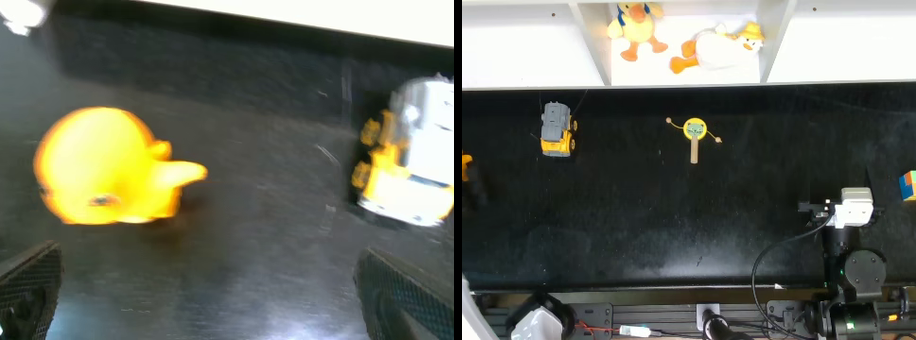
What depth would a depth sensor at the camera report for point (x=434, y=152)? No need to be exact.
238 millimeters
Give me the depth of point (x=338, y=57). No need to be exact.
354 millimeters
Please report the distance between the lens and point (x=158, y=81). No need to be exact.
340 millimeters
